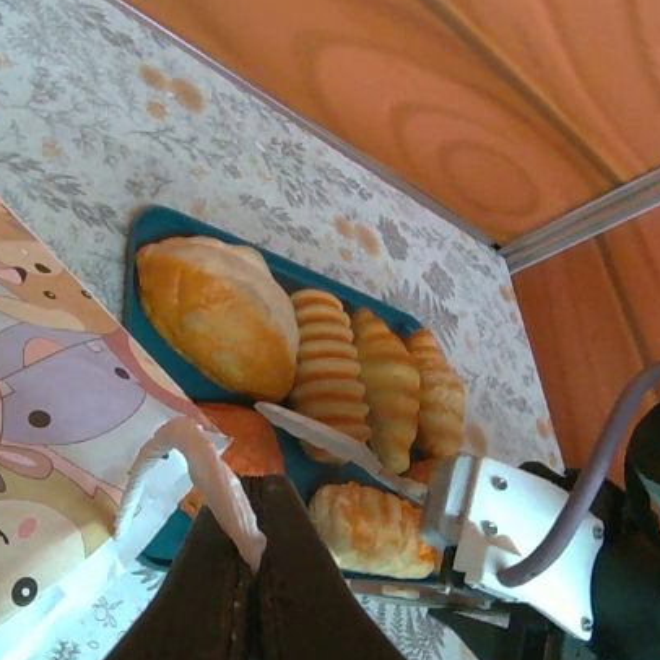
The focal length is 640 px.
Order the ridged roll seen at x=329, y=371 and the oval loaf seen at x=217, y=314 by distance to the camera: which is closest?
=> The oval loaf sits closer.
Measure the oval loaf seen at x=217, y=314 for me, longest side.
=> Best guess, 145 millimetres.
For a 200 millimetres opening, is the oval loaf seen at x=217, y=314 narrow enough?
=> Yes
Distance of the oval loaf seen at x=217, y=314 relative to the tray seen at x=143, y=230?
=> Around 104 millimetres, point to point.
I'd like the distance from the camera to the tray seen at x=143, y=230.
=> Roughly 492 millimetres from the viewpoint.
